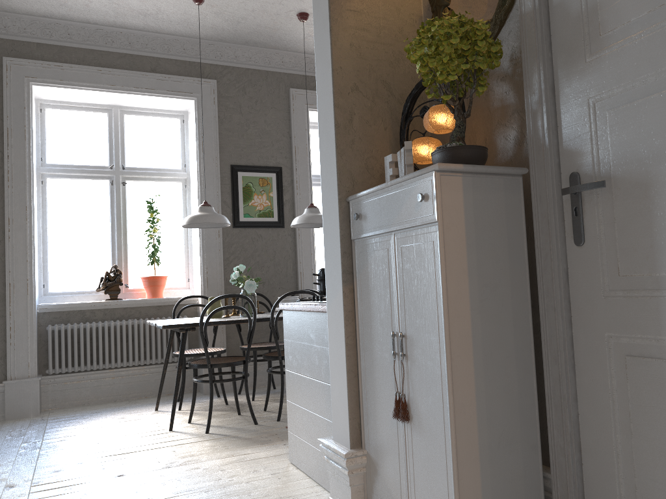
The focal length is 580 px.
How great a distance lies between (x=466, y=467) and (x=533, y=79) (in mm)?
1248

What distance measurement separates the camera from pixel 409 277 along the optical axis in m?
1.93

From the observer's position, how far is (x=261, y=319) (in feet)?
13.9

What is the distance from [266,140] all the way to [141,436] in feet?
10.1

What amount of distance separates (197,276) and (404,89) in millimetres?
3603

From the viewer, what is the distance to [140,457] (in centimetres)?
333

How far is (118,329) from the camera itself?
5.13 metres

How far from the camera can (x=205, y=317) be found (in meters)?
4.79

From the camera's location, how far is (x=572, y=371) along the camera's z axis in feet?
5.90

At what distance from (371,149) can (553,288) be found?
97 cm

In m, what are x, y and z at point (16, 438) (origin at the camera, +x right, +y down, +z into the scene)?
(-2.35, 1.30, 3.96)

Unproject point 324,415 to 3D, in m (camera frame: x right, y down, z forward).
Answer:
(-0.15, 0.76, 2.63)

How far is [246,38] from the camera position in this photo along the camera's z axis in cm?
541

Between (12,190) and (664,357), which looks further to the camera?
(12,190)

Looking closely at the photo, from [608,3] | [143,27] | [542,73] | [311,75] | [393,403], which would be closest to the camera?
[608,3]

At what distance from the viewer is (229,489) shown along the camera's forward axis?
2718 mm

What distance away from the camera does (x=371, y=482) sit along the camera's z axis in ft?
7.24

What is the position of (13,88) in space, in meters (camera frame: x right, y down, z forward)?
(-2.87, -1.34, 4.80)

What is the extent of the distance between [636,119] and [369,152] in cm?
109

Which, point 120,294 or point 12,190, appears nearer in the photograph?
point 12,190

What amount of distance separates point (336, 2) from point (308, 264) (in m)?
3.66

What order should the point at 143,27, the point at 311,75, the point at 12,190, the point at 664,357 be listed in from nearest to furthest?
the point at 664,357 → the point at 12,190 → the point at 143,27 → the point at 311,75

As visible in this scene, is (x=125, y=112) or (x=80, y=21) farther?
(x=125, y=112)
